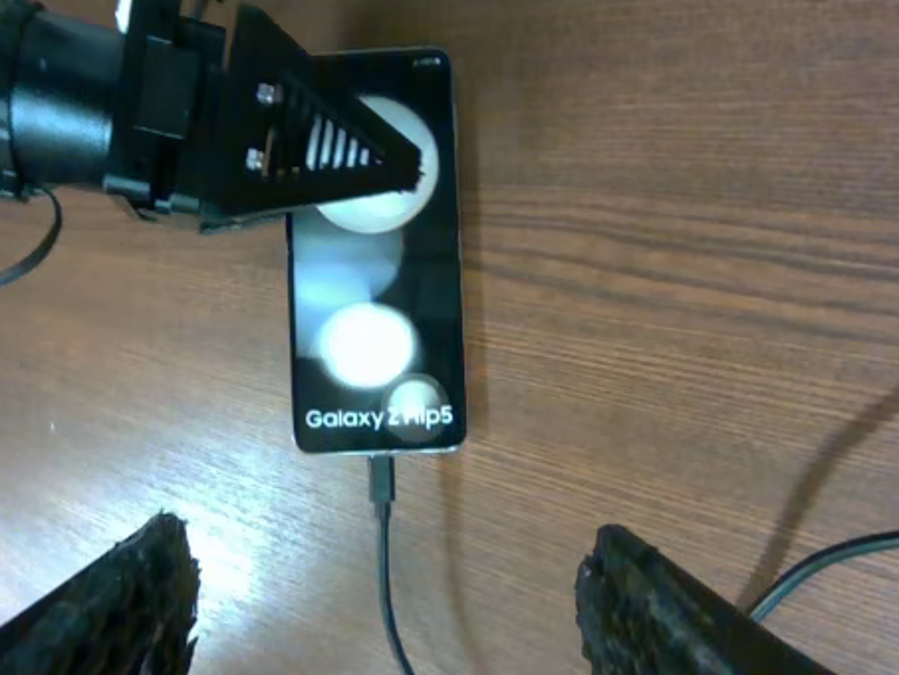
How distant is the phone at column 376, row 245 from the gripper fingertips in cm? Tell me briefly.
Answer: Right now, the phone at column 376, row 245 is 18.3 cm from the gripper tips.
